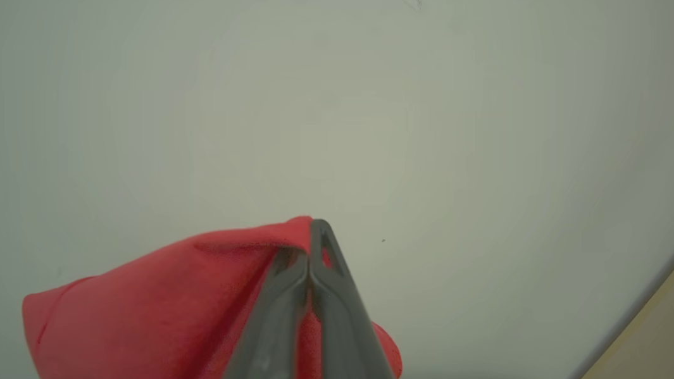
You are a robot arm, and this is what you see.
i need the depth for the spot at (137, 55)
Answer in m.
approximately 0.323 metres
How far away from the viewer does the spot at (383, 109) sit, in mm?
approximately 381 millimetres
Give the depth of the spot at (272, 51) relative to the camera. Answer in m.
approximately 0.345 metres
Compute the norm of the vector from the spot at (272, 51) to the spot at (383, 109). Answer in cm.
approximately 14.1 centimetres
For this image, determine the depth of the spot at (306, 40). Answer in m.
approximately 0.349 metres
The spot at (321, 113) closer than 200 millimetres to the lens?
no
